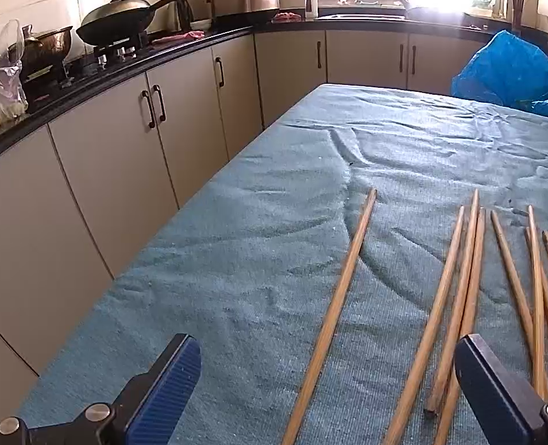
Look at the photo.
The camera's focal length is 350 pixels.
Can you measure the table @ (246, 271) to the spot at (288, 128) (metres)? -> Roughly 0.274m.
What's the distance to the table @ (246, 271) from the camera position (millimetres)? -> The depth is 255mm.
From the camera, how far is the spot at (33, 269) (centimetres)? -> Around 73.9cm.
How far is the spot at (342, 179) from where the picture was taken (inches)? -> Depth: 13.7in.
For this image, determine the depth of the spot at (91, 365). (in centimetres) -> Roughly 20.0cm from the viewpoint.
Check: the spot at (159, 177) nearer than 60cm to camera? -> no
